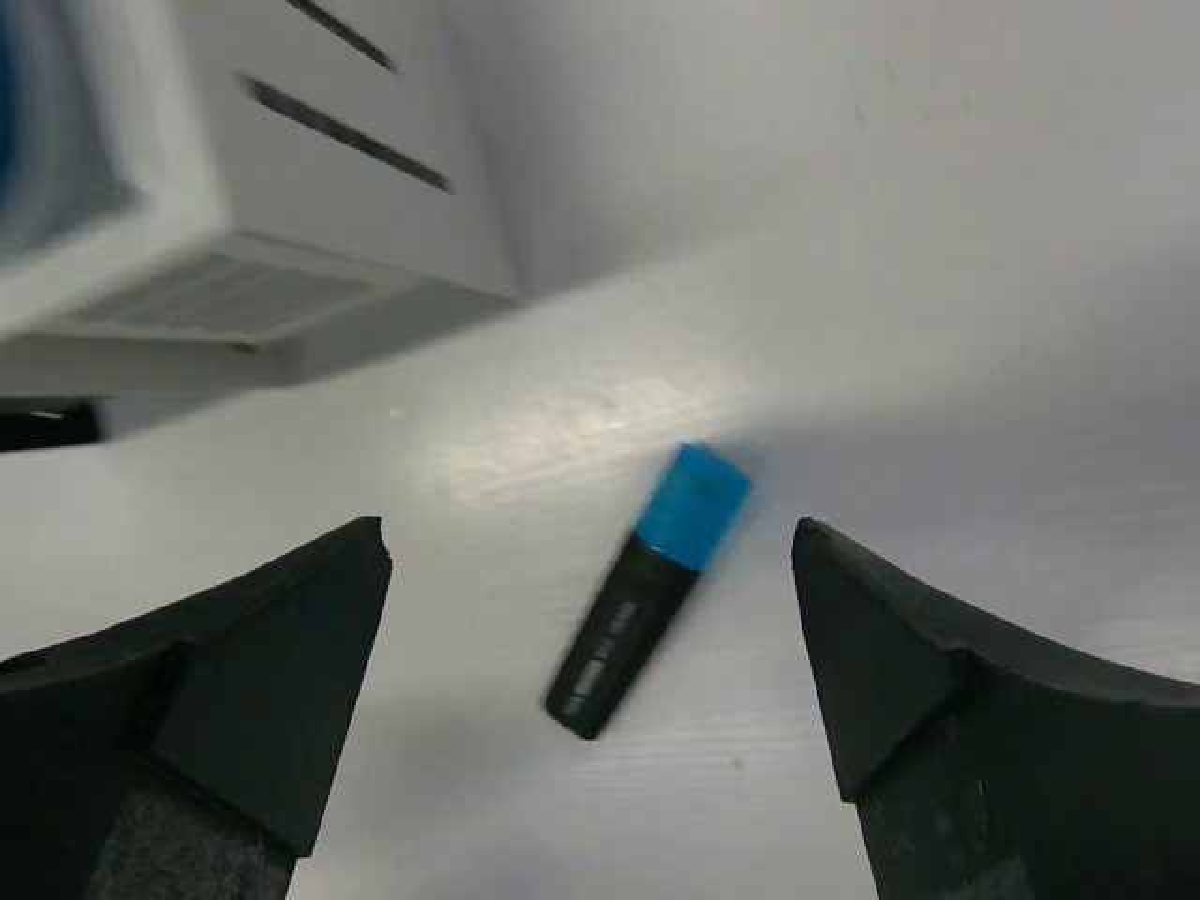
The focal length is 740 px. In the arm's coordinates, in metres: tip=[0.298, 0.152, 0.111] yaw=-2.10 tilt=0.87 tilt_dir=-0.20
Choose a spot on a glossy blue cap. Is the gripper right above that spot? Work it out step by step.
Glossy blue cap: at (702, 492)
Spot straight below the gripper: (689, 495)
Offset right in the picture: about 0.004 m
Offset up in the picture: about 0.001 m
Picture right, in the arm's axes = (cos(yaw), sin(yaw)) = (cos(-2.10), sin(-2.10)) = (-0.505, -0.863)
Picture up, in the arm's axes = (-sin(yaw), cos(yaw)) = (0.863, -0.505)
Move = offset right * picture right + offset up * picture up = 0.004 * (-0.505, -0.863) + 0.001 * (0.863, -0.505) = (-0.001, -0.004) m
Target = tip + move = (0.298, 0.152) + (-0.001, -0.004) = (0.297, 0.148) m
Distance to move = sqrt((-0.001)^2 + (-0.004)^2) = 0.004 m
Lined up (within 0.02 m)? 0.004 < 0.02, so yes
